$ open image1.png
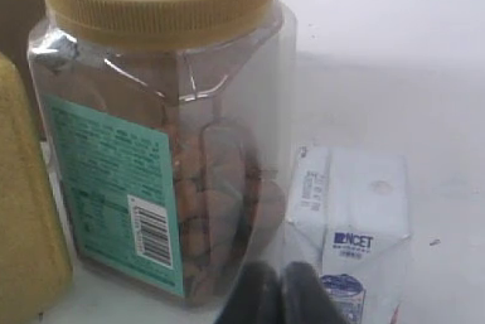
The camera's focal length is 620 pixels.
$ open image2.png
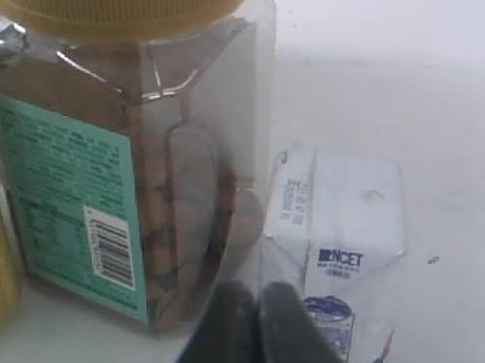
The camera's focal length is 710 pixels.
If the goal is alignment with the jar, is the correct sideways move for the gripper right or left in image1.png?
left
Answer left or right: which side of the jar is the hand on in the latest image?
right
